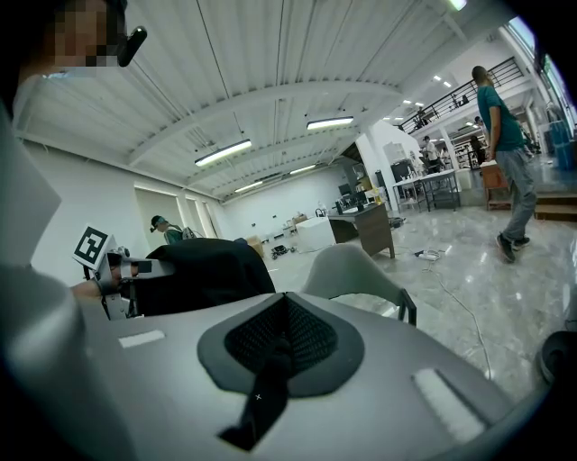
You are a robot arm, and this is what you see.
Distance of the surface at x=274, y=140 from the lens?
Answer: 317 cm
Estimate how far from the lens the surface at x=297, y=253 is.
Answer: 336 cm
Find the depth of the chair seen at x=353, y=267.
Answer: 62 cm
Does the surface at x=310, y=120 lie beyond 100 cm of the camera? Return a boolean.
Answer: True
